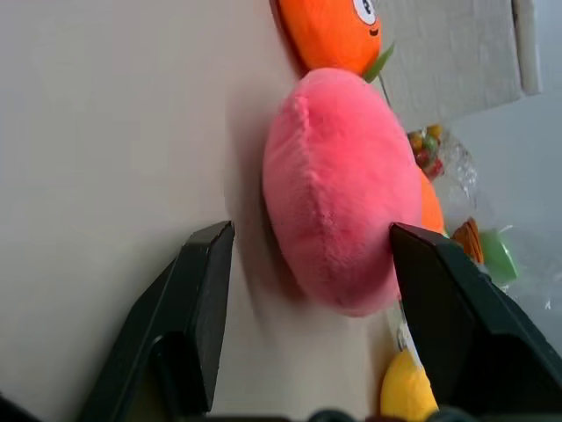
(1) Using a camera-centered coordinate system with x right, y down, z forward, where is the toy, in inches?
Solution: (1.2, -4.0, 7.6)
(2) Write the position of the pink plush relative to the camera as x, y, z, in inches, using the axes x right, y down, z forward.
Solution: (0.7, -0.4, 4.0)
